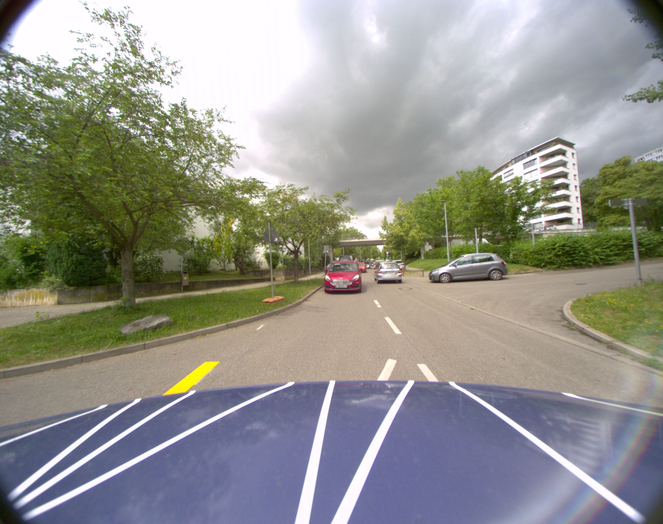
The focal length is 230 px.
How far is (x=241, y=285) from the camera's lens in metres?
17.3

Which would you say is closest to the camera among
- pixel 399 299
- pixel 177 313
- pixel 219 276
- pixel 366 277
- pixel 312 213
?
pixel 177 313

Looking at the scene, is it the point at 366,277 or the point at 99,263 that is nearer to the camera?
the point at 99,263

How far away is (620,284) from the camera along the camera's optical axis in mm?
9426

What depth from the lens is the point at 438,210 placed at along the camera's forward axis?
2993 centimetres

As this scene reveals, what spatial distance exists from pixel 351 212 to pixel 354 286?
13.6ft

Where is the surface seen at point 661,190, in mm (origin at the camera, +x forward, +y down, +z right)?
(13313, -4241, 18780)

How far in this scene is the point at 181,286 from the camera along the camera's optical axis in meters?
13.3

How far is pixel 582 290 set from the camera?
9.29 metres

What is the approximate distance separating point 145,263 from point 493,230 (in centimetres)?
2279

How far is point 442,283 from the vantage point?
45.3ft

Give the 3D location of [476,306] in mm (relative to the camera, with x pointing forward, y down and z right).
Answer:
(8049, 1441, 4955)

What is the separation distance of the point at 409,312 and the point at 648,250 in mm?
17837

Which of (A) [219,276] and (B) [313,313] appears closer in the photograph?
(B) [313,313]

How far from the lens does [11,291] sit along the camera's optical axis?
10.3 metres

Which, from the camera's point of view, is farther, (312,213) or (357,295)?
(312,213)

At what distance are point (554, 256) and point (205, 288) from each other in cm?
2223

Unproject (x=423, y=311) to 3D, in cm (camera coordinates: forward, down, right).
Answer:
(783, 157, 304)

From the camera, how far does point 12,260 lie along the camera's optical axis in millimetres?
11158

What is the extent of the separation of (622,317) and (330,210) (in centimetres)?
1232

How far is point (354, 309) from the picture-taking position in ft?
27.7

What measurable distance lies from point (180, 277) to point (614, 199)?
1152 inches

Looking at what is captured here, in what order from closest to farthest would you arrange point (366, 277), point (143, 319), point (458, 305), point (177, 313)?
point (143, 319), point (177, 313), point (458, 305), point (366, 277)
